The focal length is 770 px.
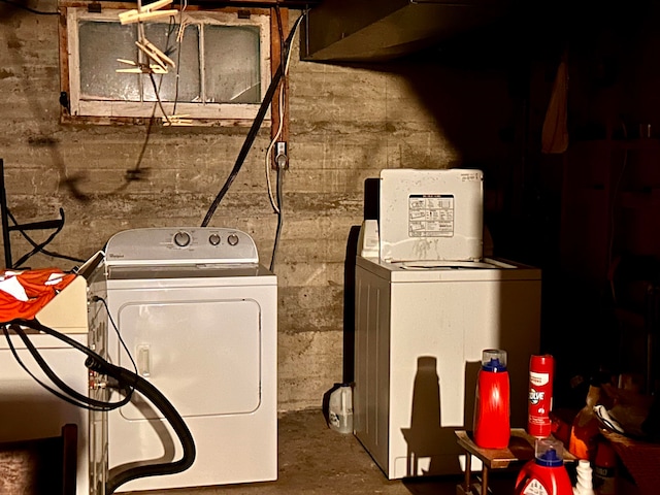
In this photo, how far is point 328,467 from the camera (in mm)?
3404

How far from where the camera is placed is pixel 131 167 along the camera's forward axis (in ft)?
12.6

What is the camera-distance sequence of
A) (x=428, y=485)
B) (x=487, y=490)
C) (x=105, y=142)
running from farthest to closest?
(x=105, y=142)
(x=428, y=485)
(x=487, y=490)

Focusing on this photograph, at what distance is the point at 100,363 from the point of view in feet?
7.52

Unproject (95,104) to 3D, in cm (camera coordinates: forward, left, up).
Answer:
(377, 115, 70)

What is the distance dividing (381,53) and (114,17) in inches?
51.3

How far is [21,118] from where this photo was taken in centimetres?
372

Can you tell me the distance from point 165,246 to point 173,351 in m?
0.70

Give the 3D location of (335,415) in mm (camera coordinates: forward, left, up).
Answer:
(3852, -28, -837)

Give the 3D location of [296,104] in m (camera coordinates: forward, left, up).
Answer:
(3.99, 0.17, 0.74)

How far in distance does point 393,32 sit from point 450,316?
1.20 meters

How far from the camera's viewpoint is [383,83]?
13.4 ft

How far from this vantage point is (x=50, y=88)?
12.2ft

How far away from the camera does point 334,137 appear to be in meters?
4.05

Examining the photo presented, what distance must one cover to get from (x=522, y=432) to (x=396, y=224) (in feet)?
4.06

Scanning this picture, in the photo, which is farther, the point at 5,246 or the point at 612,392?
the point at 5,246

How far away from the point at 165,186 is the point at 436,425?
1.78m

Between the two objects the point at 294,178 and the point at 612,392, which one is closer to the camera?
the point at 612,392

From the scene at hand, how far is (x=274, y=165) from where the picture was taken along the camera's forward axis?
399cm

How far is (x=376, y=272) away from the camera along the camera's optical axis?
3.39 m

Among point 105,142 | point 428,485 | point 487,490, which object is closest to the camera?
point 487,490

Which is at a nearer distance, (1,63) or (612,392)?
(612,392)

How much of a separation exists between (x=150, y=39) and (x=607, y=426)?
108 inches
